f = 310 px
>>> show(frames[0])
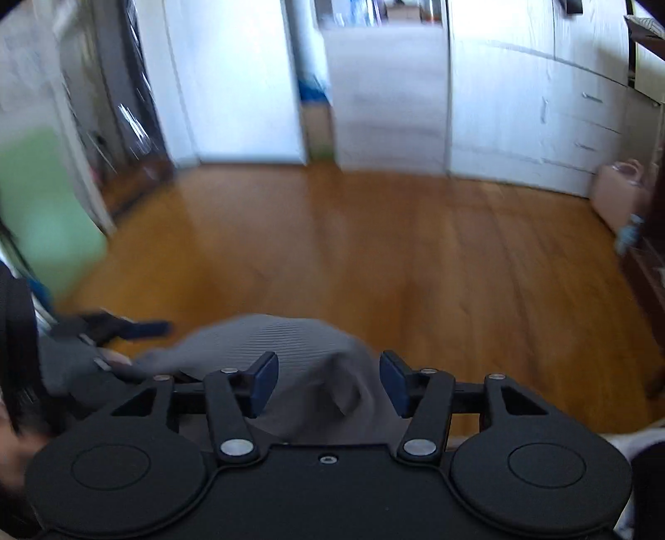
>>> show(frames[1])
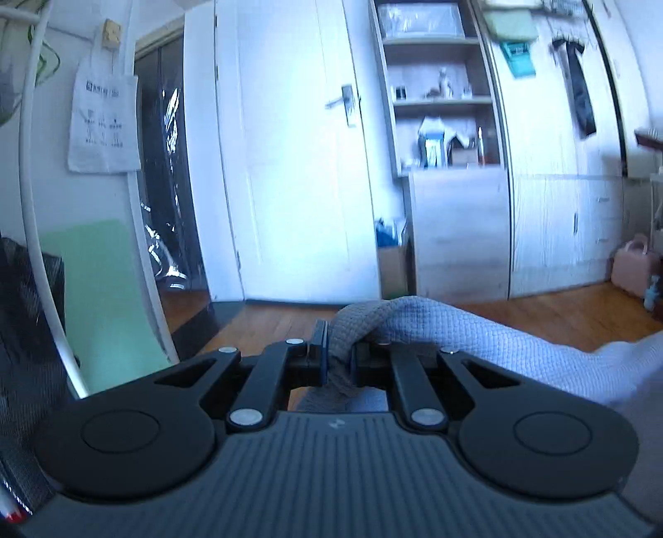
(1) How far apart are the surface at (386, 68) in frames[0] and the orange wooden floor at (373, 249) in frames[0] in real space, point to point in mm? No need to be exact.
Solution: About 732 millimetres.
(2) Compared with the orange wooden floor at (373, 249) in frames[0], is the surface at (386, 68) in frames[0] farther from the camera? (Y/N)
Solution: Y
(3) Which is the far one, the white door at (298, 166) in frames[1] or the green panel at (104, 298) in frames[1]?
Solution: Farther: the white door
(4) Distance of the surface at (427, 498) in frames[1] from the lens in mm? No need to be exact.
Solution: Approximately 43 millimetres.
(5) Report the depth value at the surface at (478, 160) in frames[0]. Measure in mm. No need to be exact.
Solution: The camera is 1021 millimetres from the surface at (478, 160) in frames[0].
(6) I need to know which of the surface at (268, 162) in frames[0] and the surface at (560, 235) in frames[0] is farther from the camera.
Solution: The surface at (268, 162) in frames[0].
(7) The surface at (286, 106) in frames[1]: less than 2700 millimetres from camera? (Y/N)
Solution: Y
